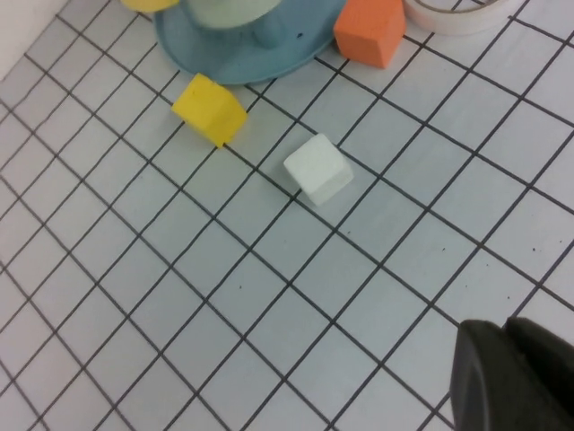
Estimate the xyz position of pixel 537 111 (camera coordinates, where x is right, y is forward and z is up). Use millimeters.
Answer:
(163, 362, 72)

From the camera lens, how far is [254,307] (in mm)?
375

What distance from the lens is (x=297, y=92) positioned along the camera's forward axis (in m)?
0.43

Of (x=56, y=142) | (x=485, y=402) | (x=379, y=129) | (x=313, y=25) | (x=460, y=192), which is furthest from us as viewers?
(x=56, y=142)

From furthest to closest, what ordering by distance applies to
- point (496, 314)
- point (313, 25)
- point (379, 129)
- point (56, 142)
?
point (56, 142), point (313, 25), point (379, 129), point (496, 314)

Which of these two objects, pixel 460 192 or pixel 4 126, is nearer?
pixel 460 192

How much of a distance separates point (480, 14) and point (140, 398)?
0.36 metres

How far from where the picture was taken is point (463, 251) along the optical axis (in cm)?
34.6

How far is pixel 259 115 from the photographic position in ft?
1.41

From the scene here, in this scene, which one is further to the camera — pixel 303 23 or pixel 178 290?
pixel 303 23

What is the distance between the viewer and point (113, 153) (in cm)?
46.3

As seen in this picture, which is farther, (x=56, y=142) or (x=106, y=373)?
(x=56, y=142)

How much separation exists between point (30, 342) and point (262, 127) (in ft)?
0.80

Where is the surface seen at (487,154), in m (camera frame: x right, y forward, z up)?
(0.131, 0.362, 0.044)

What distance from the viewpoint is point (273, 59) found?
43.9cm

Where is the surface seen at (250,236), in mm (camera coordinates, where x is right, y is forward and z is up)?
(-28, 395, -11)

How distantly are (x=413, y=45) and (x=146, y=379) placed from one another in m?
0.31

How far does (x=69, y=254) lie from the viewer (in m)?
0.44

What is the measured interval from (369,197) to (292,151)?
7.1cm

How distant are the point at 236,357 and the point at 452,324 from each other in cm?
14.2

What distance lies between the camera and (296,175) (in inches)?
14.48

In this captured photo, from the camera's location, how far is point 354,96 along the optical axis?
1.339 ft

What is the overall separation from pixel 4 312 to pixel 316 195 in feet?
0.89
